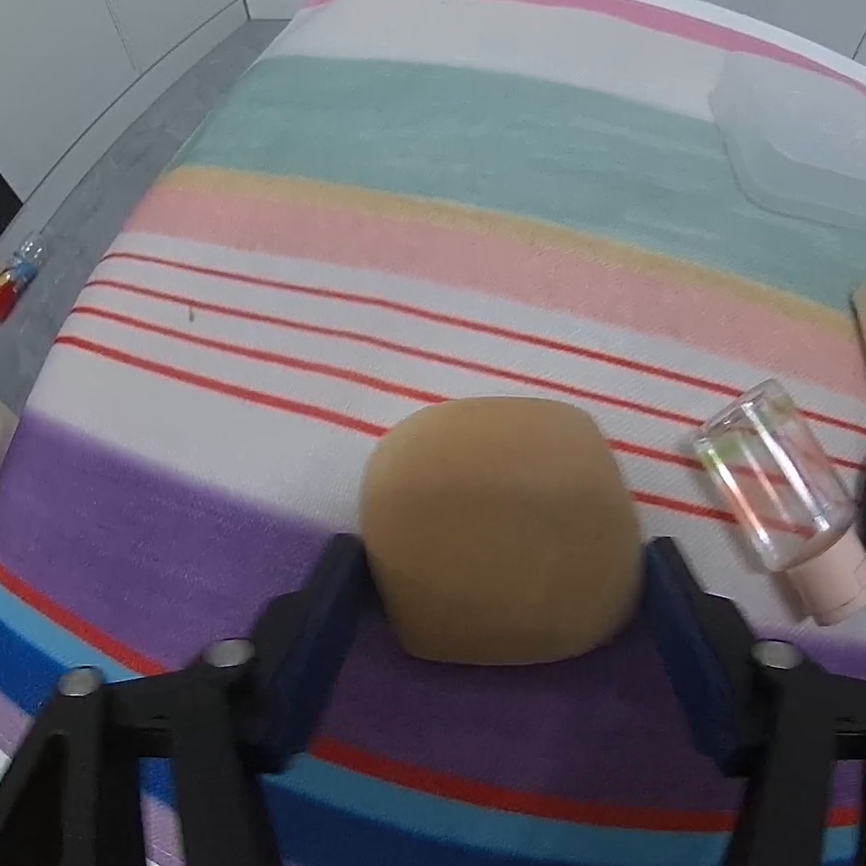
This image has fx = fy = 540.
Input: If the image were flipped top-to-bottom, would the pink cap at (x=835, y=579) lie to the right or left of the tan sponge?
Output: Right.
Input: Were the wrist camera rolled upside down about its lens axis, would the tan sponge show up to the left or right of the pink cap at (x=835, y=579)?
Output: Right.
